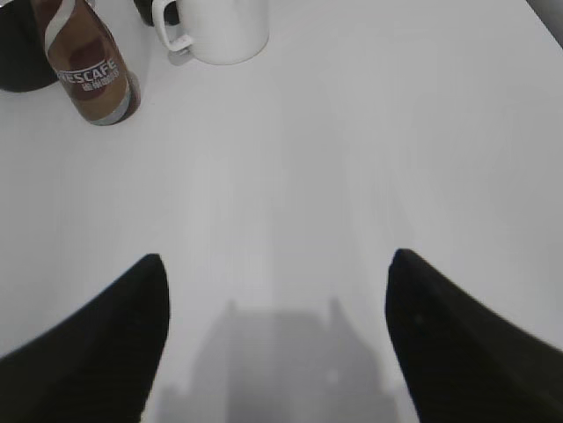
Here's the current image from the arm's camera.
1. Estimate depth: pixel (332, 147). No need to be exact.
14 in
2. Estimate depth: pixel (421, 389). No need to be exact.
4 in
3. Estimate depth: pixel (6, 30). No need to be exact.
15 in
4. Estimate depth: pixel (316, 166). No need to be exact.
14 in
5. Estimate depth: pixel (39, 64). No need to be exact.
16 in
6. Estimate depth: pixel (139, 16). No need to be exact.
19 in
